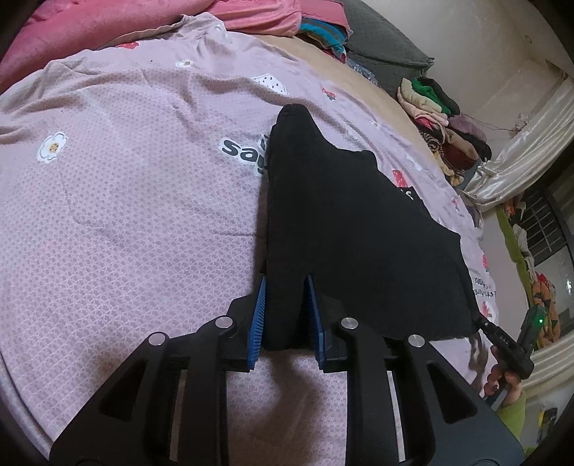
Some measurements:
Q1. which one is more distant the point at x=138, y=284 or the point at x=327, y=239
A1. point at x=327, y=239

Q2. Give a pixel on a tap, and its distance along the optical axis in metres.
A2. Not visible.

Q3. Locate a black garment and estimate the distance from the camera (metres).
A3. x=344, y=229, 0.186 m

Q4. How much is the distance from the point at x=181, y=353 to the point at x=374, y=209 (metres)?
A4. 0.222

